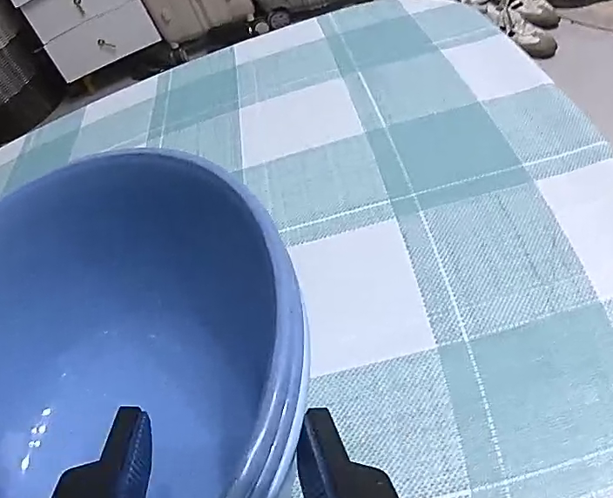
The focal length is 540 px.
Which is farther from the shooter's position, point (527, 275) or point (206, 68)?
point (206, 68)

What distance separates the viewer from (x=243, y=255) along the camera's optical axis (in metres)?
0.165

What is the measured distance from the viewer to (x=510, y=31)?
1.241m

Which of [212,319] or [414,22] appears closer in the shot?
[212,319]

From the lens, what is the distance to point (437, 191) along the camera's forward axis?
28.4cm

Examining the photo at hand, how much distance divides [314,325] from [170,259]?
80 mm

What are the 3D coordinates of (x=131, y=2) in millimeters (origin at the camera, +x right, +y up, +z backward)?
(-536, 817, -1542)

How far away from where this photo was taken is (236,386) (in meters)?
0.166

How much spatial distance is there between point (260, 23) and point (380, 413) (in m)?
1.674

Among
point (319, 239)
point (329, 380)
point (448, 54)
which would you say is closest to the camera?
point (329, 380)

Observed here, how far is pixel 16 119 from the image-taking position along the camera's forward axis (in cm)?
172.9

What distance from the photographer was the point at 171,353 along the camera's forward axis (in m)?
0.189

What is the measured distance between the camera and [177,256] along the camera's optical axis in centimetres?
19.2

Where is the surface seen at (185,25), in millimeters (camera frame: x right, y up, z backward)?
(-378, 749, -1634)

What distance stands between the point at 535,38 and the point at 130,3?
1224 mm

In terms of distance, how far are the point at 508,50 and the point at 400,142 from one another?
0.471 feet

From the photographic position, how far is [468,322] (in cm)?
22.2

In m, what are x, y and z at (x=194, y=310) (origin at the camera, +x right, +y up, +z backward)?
(-0.040, -0.022, -0.189)

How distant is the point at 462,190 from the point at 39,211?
21.2 centimetres

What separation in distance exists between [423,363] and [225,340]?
88 mm

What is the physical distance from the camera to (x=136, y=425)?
10.8 cm

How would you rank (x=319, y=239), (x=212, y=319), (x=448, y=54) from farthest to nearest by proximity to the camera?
(x=448, y=54) > (x=319, y=239) > (x=212, y=319)
